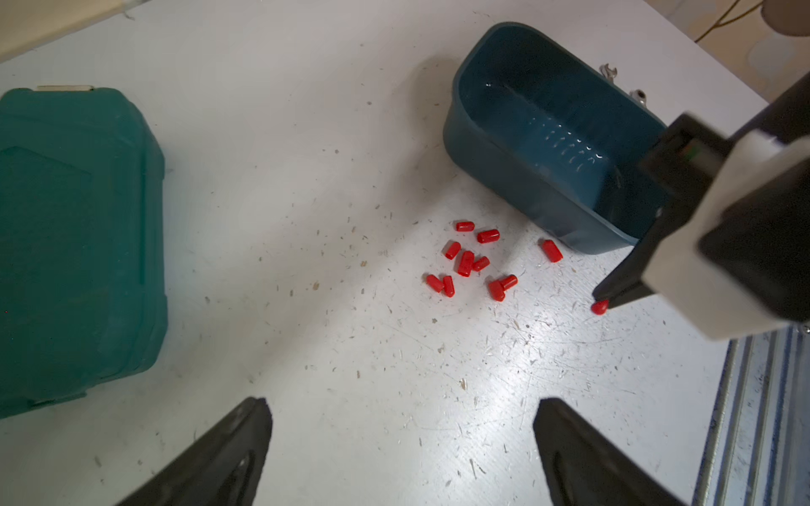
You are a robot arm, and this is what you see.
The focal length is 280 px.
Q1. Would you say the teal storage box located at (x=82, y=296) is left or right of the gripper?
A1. Left

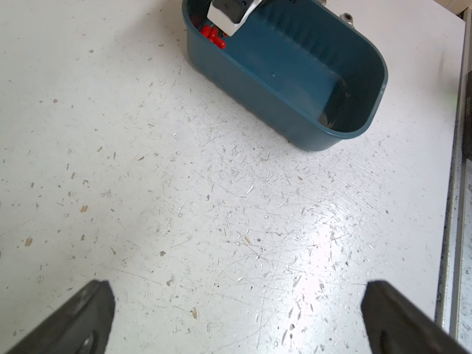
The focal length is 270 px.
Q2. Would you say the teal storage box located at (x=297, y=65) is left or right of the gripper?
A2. Right

